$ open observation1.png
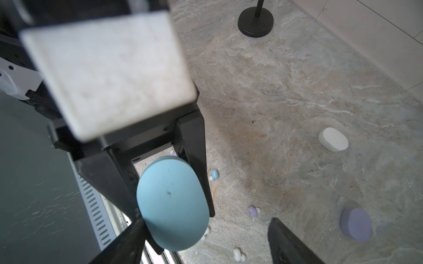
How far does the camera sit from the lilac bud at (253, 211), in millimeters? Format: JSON {"value_mm": 325}
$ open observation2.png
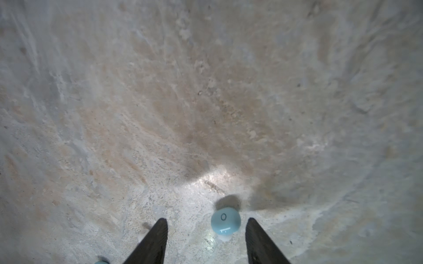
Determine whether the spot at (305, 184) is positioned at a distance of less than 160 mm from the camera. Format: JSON {"value": true}
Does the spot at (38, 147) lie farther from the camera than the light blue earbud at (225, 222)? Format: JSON {"value": true}
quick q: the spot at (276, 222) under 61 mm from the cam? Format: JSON {"value": false}
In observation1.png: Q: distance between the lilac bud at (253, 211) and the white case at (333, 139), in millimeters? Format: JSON {"value_mm": 249}
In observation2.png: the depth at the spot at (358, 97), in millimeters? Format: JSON {"value_mm": 65}
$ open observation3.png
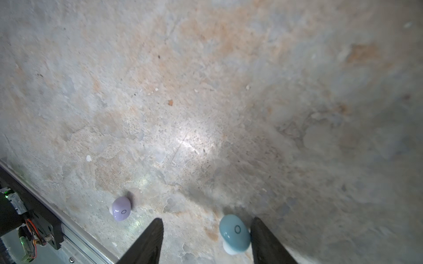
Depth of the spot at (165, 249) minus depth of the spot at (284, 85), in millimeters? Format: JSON {"value_mm": 77}
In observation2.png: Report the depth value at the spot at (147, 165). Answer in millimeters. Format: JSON {"value_mm": 113}
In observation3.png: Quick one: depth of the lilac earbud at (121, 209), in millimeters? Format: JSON {"value_mm": 133}
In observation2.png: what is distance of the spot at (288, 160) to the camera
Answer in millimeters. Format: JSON {"value_mm": 84}
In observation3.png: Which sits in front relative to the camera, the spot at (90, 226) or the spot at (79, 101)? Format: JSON {"value": "spot at (79, 101)"}
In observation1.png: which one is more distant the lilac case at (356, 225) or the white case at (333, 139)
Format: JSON {"value": "white case"}
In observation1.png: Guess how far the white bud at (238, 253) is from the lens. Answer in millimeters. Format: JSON {"value_mm": 308}
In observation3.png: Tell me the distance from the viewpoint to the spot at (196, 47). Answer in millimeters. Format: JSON {"value_mm": 77}
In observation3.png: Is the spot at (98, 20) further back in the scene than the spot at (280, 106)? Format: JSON {"value": true}
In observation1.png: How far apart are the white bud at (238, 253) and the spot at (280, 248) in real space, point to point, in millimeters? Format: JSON {"value_mm": 286}
